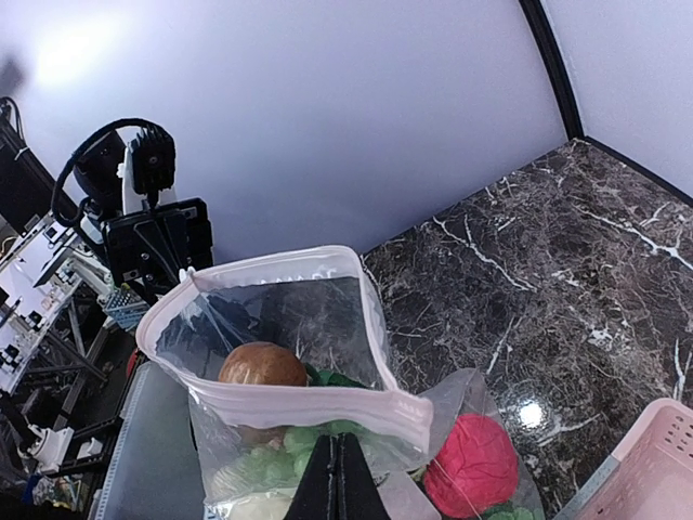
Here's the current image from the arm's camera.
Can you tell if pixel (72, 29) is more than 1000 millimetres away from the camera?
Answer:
No
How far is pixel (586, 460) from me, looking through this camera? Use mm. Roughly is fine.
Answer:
260 millimetres
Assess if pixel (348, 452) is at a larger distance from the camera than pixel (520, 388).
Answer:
No
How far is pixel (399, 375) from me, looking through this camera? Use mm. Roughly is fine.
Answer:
473 millimetres
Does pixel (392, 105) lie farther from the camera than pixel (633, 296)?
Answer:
Yes
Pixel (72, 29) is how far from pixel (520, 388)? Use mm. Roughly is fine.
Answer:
914 millimetres
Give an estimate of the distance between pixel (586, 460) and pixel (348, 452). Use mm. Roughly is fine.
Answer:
327 millimetres
